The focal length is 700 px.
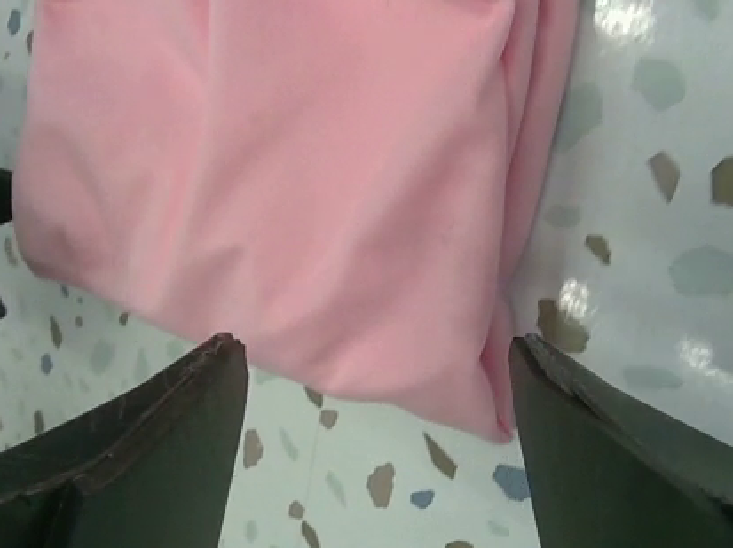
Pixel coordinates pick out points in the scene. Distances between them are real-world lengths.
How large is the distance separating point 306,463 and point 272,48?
16.8cm

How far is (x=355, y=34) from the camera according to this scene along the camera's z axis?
0.21 meters

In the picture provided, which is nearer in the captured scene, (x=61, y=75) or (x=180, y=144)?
(x=180, y=144)

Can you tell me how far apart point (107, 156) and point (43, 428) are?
22.0 cm

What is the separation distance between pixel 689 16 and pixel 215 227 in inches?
6.74

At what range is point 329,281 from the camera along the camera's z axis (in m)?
0.23

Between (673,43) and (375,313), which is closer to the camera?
(673,43)

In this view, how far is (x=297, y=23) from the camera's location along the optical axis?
0.738 feet

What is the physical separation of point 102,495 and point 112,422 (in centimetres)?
2.1

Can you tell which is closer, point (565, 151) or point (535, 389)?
point (535, 389)

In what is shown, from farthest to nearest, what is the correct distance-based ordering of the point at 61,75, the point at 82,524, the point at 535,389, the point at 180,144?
the point at 61,75 → the point at 180,144 → the point at 535,389 → the point at 82,524

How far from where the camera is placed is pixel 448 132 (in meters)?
0.20

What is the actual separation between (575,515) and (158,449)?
0.06 m

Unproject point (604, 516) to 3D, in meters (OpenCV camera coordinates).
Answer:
(0.031, 0.031, 0.089)

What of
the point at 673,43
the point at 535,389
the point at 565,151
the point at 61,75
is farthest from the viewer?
the point at 61,75

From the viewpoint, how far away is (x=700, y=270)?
18.9cm

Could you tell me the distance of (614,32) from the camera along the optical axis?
0.634ft

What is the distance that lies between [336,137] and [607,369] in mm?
112

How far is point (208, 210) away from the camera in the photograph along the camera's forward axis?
10.38 inches

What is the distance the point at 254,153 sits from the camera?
24.6cm

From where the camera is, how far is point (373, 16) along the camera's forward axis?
21.0 centimetres

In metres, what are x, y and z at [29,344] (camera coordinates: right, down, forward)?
(-0.206, 0.043, 0.430)

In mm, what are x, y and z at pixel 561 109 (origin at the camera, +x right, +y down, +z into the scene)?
(58, -49, 206)
